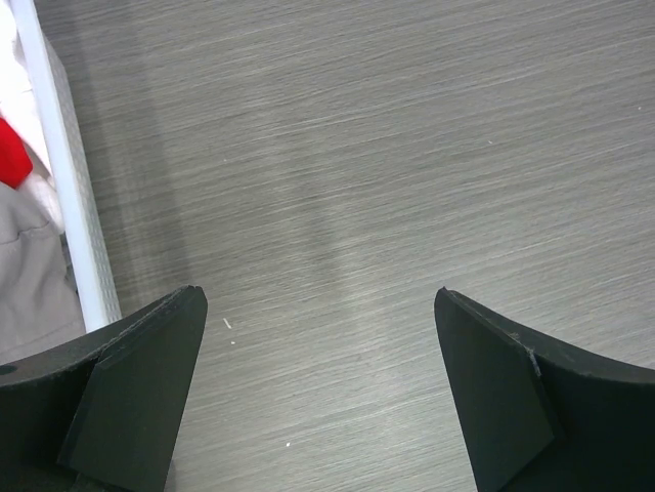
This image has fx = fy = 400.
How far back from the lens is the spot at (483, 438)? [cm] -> 10.7cm
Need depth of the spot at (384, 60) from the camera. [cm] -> 37.5cm
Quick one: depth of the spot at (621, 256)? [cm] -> 37.7cm
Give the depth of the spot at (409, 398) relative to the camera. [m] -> 0.360m
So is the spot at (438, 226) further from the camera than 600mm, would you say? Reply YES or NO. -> NO
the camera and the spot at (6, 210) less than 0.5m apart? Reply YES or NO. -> YES
